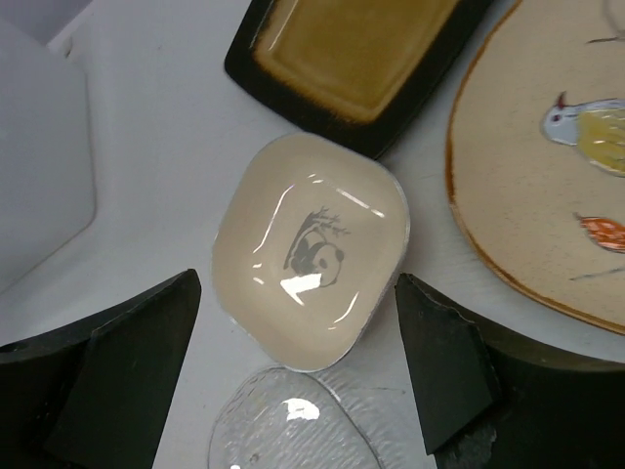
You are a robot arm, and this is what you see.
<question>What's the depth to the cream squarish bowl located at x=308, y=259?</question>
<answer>28.8 centimeters</answer>
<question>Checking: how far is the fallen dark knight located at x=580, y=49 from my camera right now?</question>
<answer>I don't see any fallen dark knight in this image.</answer>
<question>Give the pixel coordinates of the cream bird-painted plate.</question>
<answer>x=547, y=166</answer>
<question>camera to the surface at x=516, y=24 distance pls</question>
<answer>20.7 centimeters</answer>
